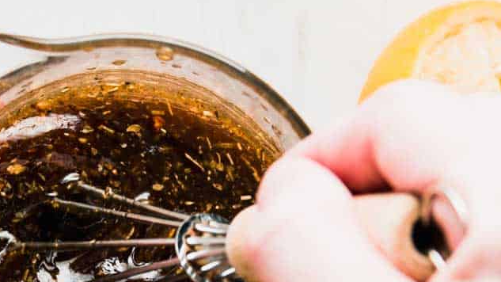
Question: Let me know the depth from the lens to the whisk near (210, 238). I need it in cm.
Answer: about 41.6 cm

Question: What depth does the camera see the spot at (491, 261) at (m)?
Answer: about 0.346 m

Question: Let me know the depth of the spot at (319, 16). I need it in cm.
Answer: about 55.1 cm

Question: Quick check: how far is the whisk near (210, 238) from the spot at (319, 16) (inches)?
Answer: about 6.2 in

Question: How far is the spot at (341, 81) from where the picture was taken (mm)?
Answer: about 550 mm

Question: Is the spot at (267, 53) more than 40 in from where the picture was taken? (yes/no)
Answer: no

